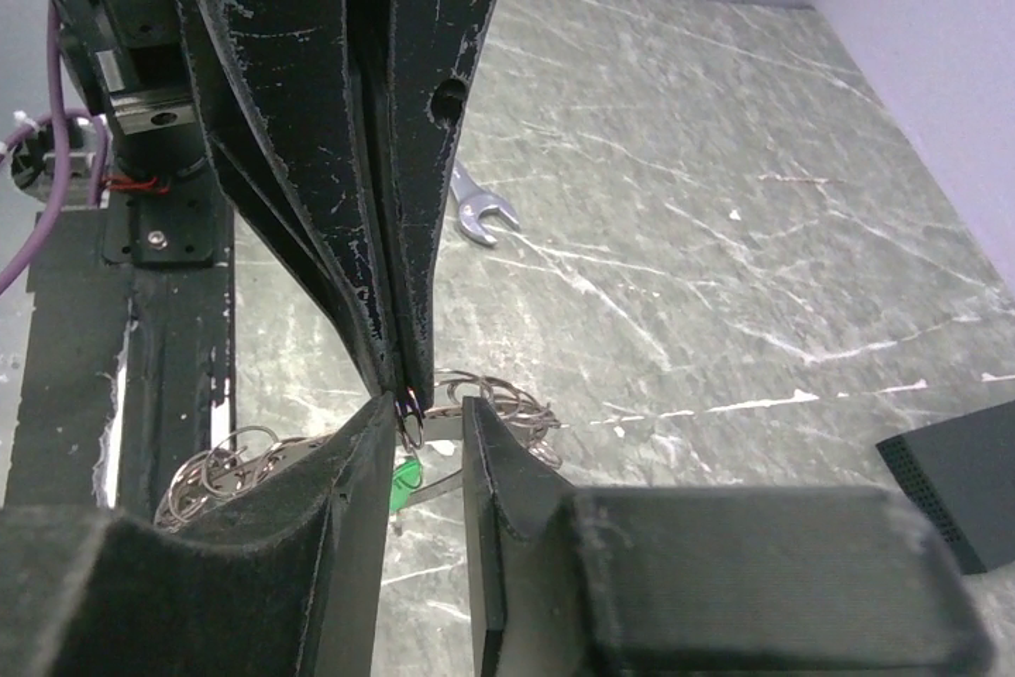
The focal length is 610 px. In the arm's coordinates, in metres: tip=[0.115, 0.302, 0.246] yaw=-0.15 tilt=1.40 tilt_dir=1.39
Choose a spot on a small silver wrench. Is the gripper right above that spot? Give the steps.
Small silver wrench: pixel (480, 203)
Where the gripper would land: (427, 414)
Gap right in the image ≈ 0.069 m
Gap up in the image ≈ 0.284 m
Image right, in the arm's axes = (cos(yaw), sin(yaw)) = (cos(-0.15), sin(-0.15)) = (0.989, -0.149)
Image up, in the arm's axes = (-sin(yaw), cos(yaw)) = (0.149, 0.989)
Move = gap right × image right + gap up × image up = 0.069 × (0.989, -0.149) + 0.284 × (0.149, 0.989) = (0.111, 0.271) m
Goal = tip + move = (0.115, 0.302) + (0.111, 0.271) = (0.226, 0.573) m
Distance to move = √(0.111² + 0.271²) = 0.293 m
Lined up (within 0.02 m)? 0.293 ≥ 0.02, so no
